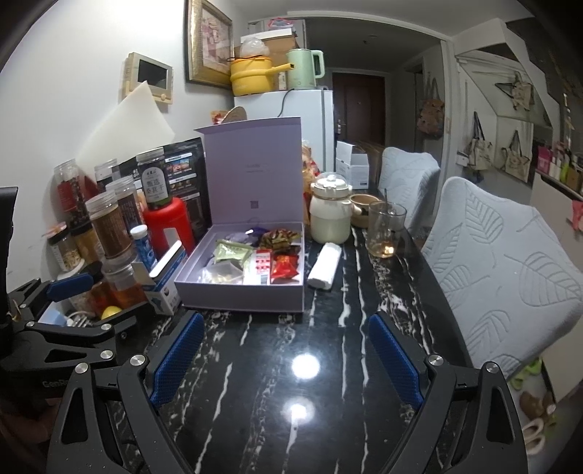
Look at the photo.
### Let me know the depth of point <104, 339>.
It's about 3.4 inches away.

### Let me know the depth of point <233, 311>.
It's about 14.5 inches away.

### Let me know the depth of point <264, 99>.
It's about 37.8 inches away.

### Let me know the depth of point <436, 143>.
It's about 66.4 inches away.

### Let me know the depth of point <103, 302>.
It's about 12.3 inches away.

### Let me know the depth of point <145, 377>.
It's about 2.5 inches away.

